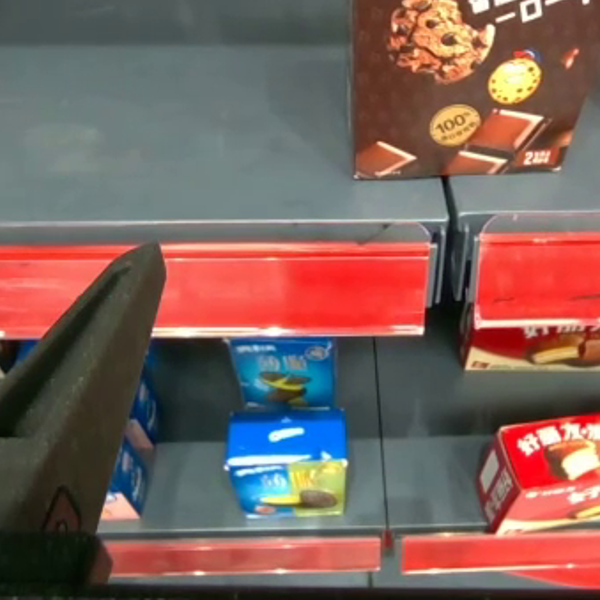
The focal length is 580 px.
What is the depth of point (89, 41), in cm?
30.8
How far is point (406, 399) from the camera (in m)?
0.573
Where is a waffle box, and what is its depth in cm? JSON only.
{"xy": [577, 468], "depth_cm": 43.6}
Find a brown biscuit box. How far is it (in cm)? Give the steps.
Position in the image: (476, 32)
Edges: (353, 70), (593, 70)
Size in the image = 593 − 353 = 240 px
Real size ≈ 8.3 cm
Distance from the camera = focal length × real size ÷ size in the image = 580 × 8.3 ÷ 240 = 20.1 cm
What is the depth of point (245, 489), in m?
0.456
